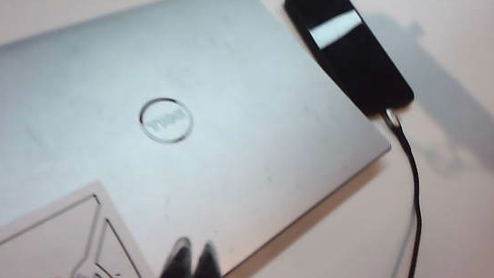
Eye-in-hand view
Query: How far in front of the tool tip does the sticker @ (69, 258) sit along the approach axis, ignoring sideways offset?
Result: about 9.9 centimetres
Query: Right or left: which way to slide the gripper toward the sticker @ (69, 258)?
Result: left
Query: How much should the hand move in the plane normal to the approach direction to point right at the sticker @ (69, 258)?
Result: left: 8.8 centimetres, then down: 12.0 centimetres
